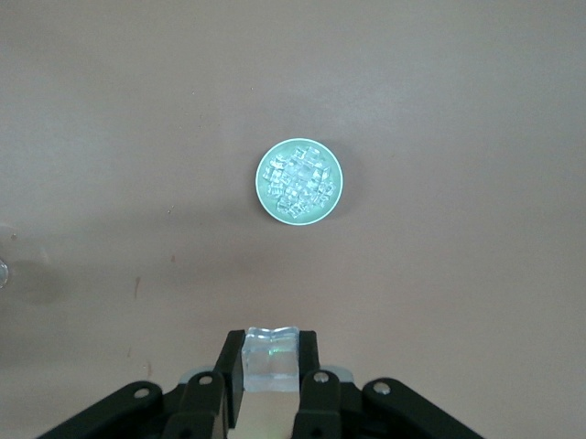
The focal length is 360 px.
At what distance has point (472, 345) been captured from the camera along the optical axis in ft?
2.158

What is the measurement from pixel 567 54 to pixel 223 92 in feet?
1.788

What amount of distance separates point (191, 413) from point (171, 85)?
22.46 inches

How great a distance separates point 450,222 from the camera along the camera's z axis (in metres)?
0.609

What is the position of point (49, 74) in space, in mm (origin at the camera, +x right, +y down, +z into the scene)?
(-394, -236, 564)

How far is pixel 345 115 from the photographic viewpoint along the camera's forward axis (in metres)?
0.575

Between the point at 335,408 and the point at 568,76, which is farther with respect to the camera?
the point at 568,76

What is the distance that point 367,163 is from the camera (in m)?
0.590

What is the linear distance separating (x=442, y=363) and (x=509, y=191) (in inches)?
13.34

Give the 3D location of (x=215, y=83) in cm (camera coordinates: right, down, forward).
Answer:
(-12.7, -22.0, 56.6)

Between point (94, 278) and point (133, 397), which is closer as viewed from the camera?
point (133, 397)

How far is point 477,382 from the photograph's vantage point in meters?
0.675

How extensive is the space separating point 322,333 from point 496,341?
32.6 centimetres

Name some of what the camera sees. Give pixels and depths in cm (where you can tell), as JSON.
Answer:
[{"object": "bowl", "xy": [298, 181], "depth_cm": 56.9}, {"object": "clear block", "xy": [271, 358]}]

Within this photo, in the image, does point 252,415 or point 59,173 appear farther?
point 252,415

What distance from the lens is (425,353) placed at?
2.173 feet

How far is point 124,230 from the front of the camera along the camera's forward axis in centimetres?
61.7

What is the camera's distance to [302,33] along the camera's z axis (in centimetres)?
54.9
